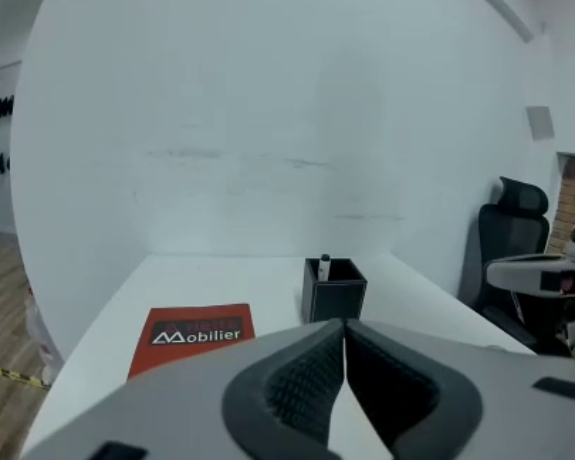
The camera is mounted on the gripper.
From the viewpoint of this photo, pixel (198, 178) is 55 cm away.
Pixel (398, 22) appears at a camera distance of 47 cm.
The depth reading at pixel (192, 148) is 53 cm.
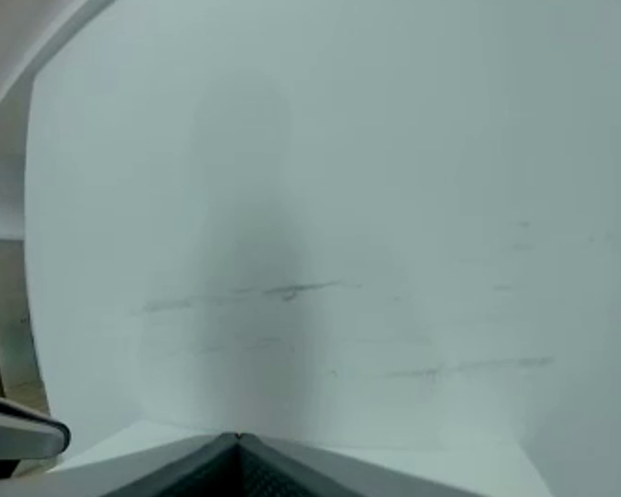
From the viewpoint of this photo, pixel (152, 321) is 53 cm away.
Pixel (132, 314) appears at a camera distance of 55 cm.
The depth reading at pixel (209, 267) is 51 cm.
